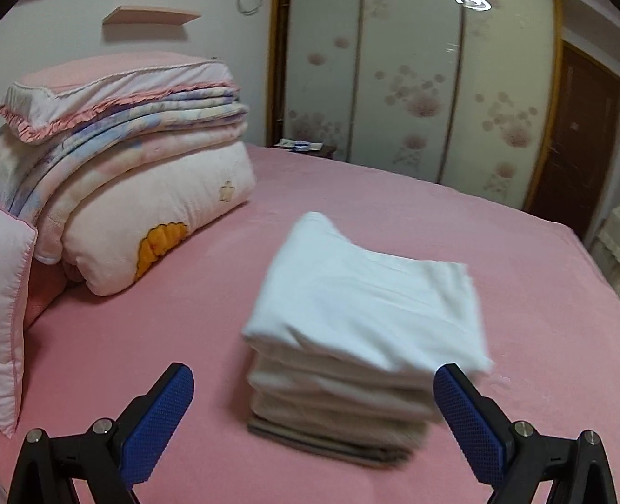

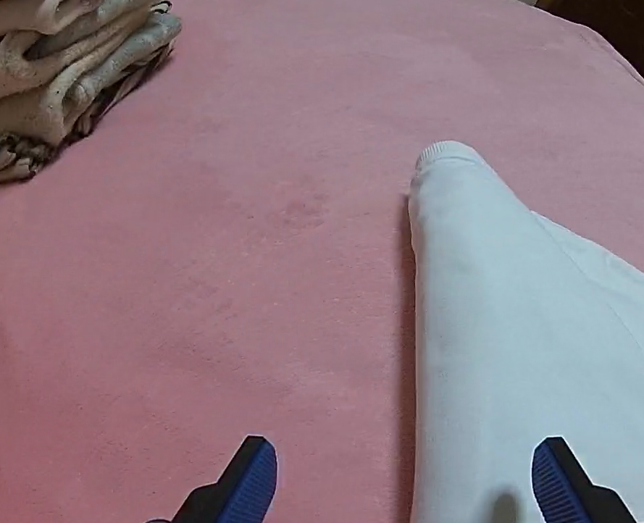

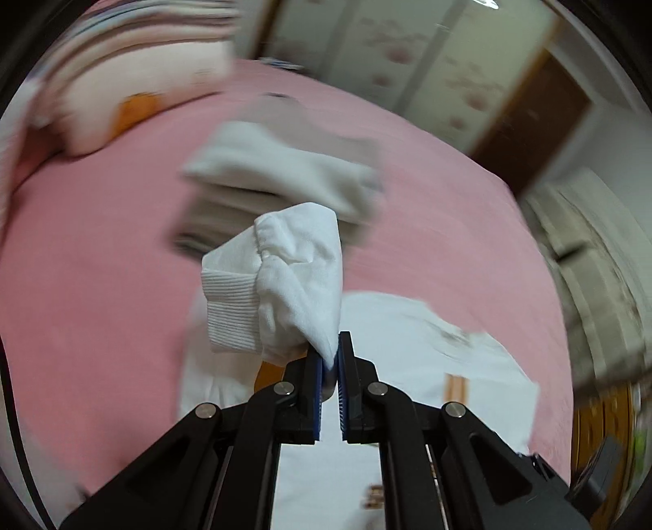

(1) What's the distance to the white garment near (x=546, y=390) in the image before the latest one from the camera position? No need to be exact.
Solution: The white garment near (x=546, y=390) in the image before the latest one is at a depth of 147 millimetres.
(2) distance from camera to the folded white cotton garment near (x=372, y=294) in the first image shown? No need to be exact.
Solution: Looking through the camera, the folded white cotton garment near (x=372, y=294) in the first image shown is about 309 millimetres away.
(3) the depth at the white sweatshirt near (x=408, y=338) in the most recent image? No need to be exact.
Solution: The white sweatshirt near (x=408, y=338) in the most recent image has a depth from the camera of 330 millimetres.
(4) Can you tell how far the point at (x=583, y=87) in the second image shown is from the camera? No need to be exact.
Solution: The camera sees the point at (x=583, y=87) in the second image shown at a depth of 581 millimetres.
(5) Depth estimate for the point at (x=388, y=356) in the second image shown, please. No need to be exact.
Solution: The camera sees the point at (x=388, y=356) in the second image shown at a depth of 197 millimetres.
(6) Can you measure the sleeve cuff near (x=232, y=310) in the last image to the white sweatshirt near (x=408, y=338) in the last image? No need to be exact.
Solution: In the real scene, the sleeve cuff near (x=232, y=310) in the last image and the white sweatshirt near (x=408, y=338) in the last image are separated by 268 millimetres, point to point.
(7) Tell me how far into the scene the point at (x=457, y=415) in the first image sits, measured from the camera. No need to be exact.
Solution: The scene depth at the point at (x=457, y=415) in the first image is 80 millimetres.
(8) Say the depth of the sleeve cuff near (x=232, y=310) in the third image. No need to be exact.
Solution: The sleeve cuff near (x=232, y=310) in the third image sits 130 millimetres from the camera.
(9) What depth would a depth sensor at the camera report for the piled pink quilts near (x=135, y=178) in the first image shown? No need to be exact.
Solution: The range from the camera to the piled pink quilts near (x=135, y=178) in the first image shown is 502 millimetres.
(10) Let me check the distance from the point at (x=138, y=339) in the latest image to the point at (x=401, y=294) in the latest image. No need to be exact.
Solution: As the crow flies, the point at (x=138, y=339) in the latest image to the point at (x=401, y=294) in the latest image is 373 millimetres.
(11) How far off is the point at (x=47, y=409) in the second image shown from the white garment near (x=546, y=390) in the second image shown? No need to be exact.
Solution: Measured in 3D, the distance from the white garment near (x=546, y=390) in the second image shown to the point at (x=47, y=409) in the second image shown is 203 millimetres.
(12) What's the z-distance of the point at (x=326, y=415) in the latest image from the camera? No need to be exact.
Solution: The point at (x=326, y=415) in the latest image has a depth from the camera of 243 millimetres.
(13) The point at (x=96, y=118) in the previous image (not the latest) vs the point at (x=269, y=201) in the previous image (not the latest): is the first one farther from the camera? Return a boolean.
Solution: True
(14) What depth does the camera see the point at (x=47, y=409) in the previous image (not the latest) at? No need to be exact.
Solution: The point at (x=47, y=409) in the previous image (not the latest) appears at a camera distance of 155 millimetres.
